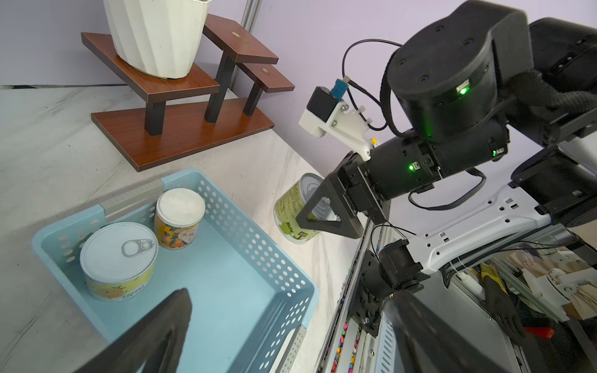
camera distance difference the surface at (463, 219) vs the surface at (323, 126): 136 mm
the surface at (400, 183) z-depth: 210 mm
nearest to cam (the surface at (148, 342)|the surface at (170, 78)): the surface at (148, 342)
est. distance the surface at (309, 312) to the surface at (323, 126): 246 mm
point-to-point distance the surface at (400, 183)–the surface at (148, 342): 216 mm
